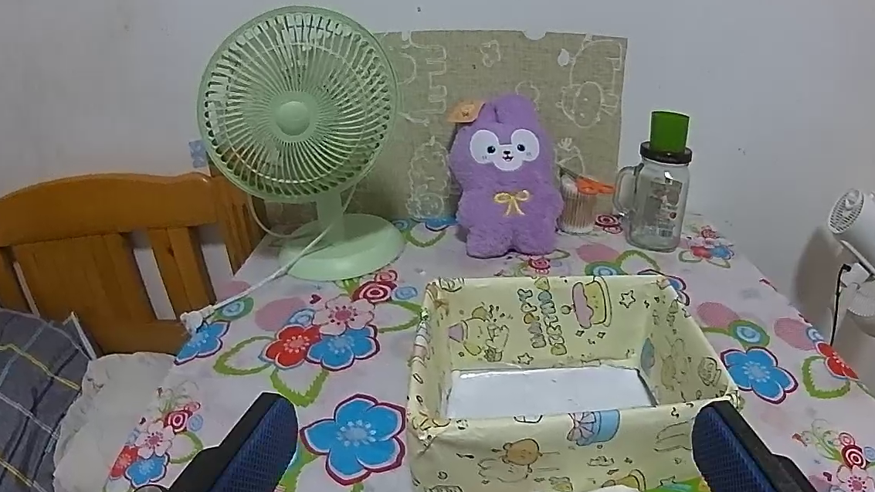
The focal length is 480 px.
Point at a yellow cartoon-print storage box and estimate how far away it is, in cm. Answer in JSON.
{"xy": [523, 462], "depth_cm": 25.0}
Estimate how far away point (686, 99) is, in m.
0.674
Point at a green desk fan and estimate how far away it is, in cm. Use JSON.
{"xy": [296, 103], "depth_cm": 41.5}
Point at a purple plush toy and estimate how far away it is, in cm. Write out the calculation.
Location: (502, 162)
Edges: (459, 183), (553, 170)
Apparent size = √((553 - 459)² + (183 - 170)²) = 95 px
True size ≈ 12.4 cm
Distance = focal length × true size / apparent size = 480 × 12.4 / 95 = 62.7 cm
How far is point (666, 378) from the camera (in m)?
0.343
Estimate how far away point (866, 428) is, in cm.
31.8
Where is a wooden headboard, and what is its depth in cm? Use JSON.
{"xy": [154, 207], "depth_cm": 63.5}
